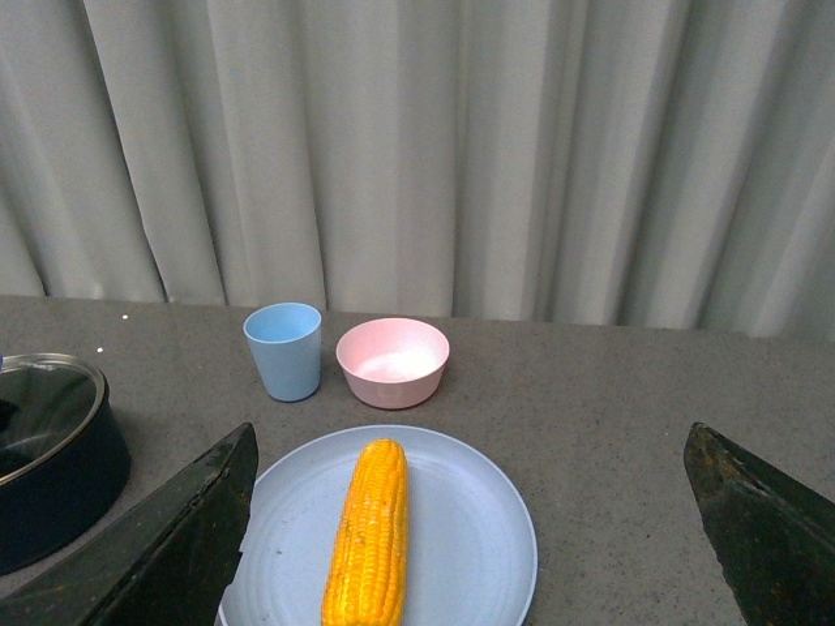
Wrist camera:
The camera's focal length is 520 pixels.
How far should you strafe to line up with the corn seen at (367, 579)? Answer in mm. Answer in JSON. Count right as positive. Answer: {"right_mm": -40}
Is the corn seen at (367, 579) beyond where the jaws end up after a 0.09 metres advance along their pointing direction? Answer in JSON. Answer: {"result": true}
